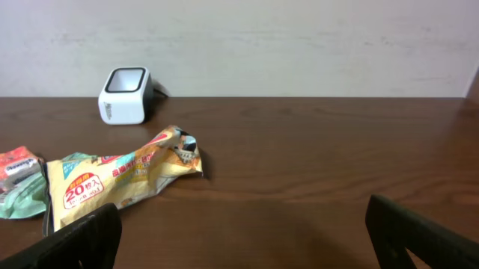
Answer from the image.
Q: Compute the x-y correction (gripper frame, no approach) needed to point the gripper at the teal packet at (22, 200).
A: 253 millimetres left / 118 millimetres down
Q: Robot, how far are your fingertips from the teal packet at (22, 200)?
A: 317 millimetres
